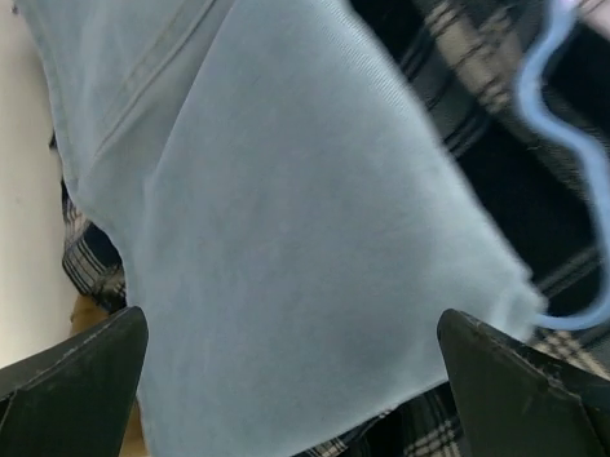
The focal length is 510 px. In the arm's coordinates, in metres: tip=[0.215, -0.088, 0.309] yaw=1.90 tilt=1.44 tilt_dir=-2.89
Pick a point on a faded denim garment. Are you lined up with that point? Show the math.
Faded denim garment: at (250, 149)
Where the gripper would land if it went straight down: (81, 451)
Offset right in the picture ≈ -0.003 m
Offset up in the picture ≈ 0.088 m
Picture right, in the arm's axes = (cos(yaw), sin(yaw)) = (cos(1.90), sin(1.90)) = (-0.323, 0.946)
Picture up, in the arm's axes = (-sin(yaw), cos(yaw)) = (-0.946, -0.323)
Move = offset right × picture right + offset up × picture up = -0.003 × (-0.323, 0.946) + 0.088 × (-0.946, -0.323) = (-0.082, -0.031) m
Target = tip + move = (0.215, -0.088) + (-0.082, -0.031) = (0.133, -0.119) m
Distance to move = √((-0.082)² + (-0.031)²) = 0.088 m
Lined up (within 0.02 m)? 0.088 ≥ 0.02, so no
